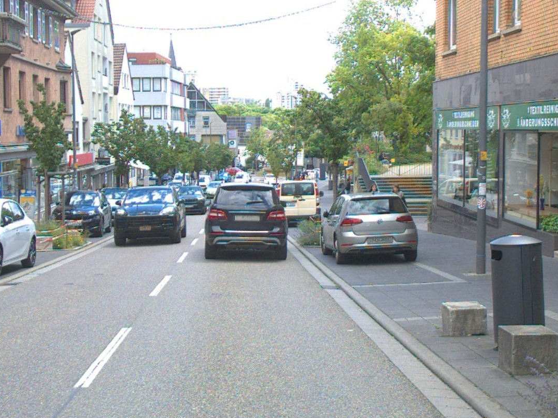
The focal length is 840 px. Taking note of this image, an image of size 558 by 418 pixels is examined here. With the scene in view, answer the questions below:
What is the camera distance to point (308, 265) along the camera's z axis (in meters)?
18.7

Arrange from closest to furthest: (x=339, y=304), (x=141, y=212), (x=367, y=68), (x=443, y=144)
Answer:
1. (x=339, y=304)
2. (x=141, y=212)
3. (x=443, y=144)
4. (x=367, y=68)

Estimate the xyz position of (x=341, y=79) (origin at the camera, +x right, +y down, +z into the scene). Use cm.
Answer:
(499, -994, 6754)

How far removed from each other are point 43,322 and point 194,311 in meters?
1.95

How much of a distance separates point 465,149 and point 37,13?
23.0 meters

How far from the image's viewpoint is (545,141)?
809 inches

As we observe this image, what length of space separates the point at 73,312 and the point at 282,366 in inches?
183

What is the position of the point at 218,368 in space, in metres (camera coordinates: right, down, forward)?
(-0.53, 1.34, 7.43)

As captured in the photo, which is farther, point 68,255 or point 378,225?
point 68,255

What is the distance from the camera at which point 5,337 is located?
372 inches

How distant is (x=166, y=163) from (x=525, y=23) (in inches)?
1666

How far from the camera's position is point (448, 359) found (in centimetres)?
795

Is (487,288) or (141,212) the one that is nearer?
(487,288)

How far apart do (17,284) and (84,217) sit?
42.7 feet

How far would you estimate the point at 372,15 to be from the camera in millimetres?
70219

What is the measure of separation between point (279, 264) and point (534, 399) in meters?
13.5

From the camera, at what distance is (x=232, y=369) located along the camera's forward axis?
7503 millimetres

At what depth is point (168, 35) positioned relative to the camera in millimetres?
27902

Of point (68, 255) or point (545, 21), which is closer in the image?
point (545, 21)

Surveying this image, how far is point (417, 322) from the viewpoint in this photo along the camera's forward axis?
10.2 meters

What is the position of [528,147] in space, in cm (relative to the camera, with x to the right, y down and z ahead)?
(600, -142, 2034)

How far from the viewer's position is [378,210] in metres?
17.7

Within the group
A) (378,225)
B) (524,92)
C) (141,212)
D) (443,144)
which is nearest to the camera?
(378,225)
